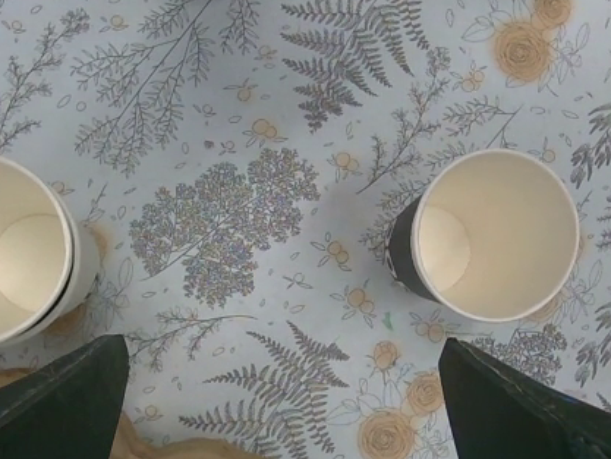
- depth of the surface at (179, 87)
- The depth is 39.2cm.
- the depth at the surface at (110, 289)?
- Approximately 37.2cm.
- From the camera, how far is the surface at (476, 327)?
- Estimated at 40.1cm.
